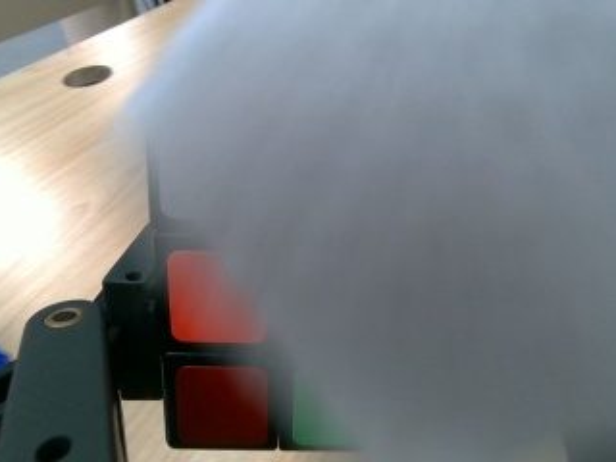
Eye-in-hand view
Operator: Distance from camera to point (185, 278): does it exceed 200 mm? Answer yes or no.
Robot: no
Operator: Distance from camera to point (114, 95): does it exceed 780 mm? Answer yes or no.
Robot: no
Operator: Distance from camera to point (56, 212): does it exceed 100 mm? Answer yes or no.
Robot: yes
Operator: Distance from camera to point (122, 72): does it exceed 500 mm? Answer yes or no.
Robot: no
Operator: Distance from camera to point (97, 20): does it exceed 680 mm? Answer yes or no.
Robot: yes
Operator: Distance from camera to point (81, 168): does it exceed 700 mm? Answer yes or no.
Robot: no
